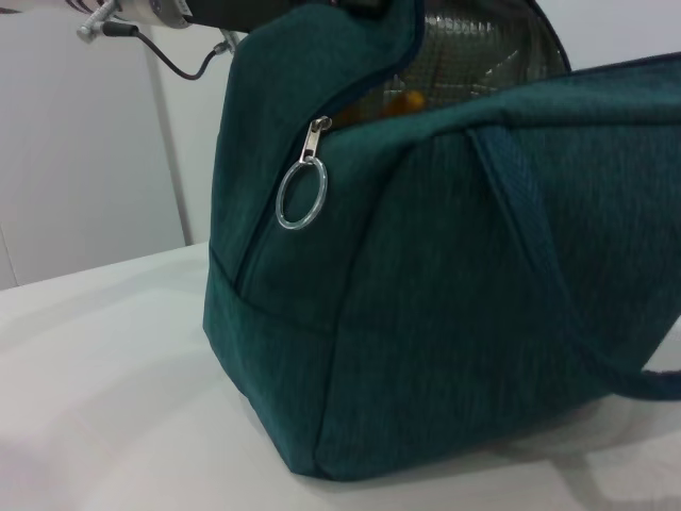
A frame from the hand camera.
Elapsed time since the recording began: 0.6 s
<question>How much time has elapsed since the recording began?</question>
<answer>0.6 seconds</answer>
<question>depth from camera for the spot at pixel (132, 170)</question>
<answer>roughly 1.395 metres</answer>
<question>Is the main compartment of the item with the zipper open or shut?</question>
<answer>The main compartment is open.</answer>
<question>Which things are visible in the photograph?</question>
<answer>A teal bag with a zipper, a metal ring pull and a strap, a white surface, a pale wall, and part of a device with a dark cable are visible.</answer>
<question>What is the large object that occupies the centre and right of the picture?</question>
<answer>It is a teal fabric bag with an insulated, silvery lining.</answer>
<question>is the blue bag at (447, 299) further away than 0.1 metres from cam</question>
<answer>yes</answer>
